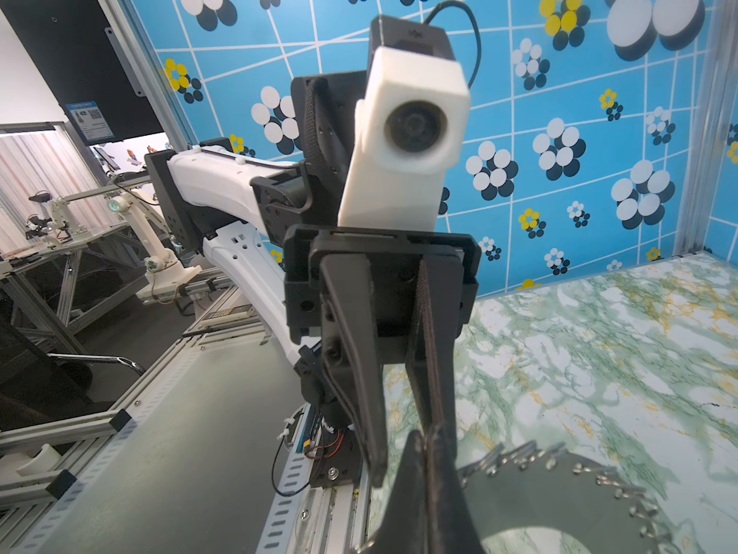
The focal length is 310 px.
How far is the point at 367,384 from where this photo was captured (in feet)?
0.360

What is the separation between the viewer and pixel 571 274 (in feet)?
2.276

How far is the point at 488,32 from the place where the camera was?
513 millimetres

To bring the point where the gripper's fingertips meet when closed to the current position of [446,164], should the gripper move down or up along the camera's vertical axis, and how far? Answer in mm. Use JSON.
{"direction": "up", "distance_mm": 91}

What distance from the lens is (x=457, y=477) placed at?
2.81 inches

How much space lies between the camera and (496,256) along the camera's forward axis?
69.2 centimetres

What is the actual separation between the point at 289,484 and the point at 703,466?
0.501 metres

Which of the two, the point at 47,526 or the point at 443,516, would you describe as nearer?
the point at 443,516

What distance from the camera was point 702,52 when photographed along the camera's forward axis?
1.557 feet

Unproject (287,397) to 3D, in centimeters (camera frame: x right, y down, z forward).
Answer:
(-14.1, 20.2, 59.1)

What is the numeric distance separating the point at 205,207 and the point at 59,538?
0.470 m

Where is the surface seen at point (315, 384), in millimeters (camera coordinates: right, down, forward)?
(-66, 133, 426)

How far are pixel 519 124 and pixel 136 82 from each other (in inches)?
31.19

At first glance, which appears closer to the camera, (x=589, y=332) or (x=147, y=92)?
(x=589, y=332)

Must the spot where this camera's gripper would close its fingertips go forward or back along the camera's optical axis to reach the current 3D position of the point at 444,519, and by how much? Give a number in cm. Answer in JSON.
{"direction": "back", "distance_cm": 3.4}

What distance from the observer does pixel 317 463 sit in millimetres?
444

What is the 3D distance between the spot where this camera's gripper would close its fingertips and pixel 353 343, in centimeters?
4.0

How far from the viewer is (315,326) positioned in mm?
181

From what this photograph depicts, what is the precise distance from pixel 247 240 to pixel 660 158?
79.7cm

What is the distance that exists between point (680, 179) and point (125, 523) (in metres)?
1.119

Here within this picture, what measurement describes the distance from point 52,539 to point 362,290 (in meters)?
0.646

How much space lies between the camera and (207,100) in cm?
61.8

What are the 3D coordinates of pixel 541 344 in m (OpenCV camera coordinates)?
(0.306, 0.112, 0.510)

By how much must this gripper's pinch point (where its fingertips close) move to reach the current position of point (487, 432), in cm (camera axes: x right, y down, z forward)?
(15.1, 15.2, 31.6)

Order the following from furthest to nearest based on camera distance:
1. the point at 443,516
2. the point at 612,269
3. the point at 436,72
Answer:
1. the point at 612,269
2. the point at 436,72
3. the point at 443,516

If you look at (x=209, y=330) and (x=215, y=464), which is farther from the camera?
(x=209, y=330)

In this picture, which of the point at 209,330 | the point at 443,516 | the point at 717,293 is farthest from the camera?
the point at 209,330
